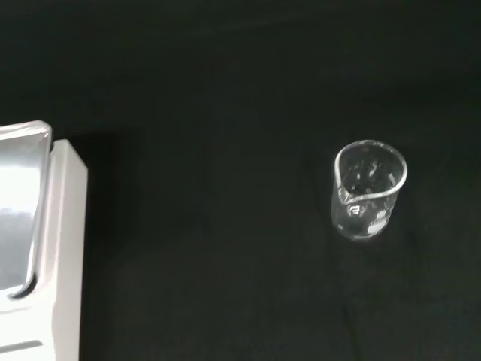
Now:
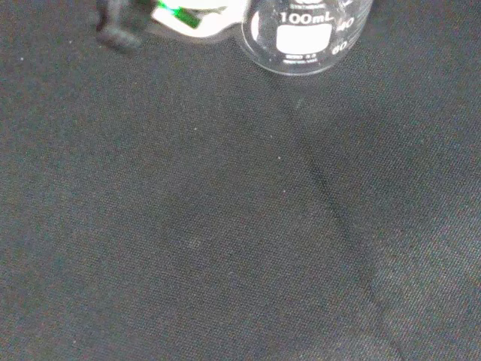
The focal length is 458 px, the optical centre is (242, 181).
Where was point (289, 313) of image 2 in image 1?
out of view
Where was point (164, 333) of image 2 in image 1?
out of view
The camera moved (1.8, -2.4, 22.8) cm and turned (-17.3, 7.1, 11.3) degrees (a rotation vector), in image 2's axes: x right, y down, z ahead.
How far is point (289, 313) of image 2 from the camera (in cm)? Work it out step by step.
Same point in image 1: out of view, so can't triangulate
Estimated depth ≈ 15.6 cm
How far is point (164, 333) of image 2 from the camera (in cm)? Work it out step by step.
Same point in image 1: out of view, so can't triangulate
Estimated depth ≈ 15.6 cm
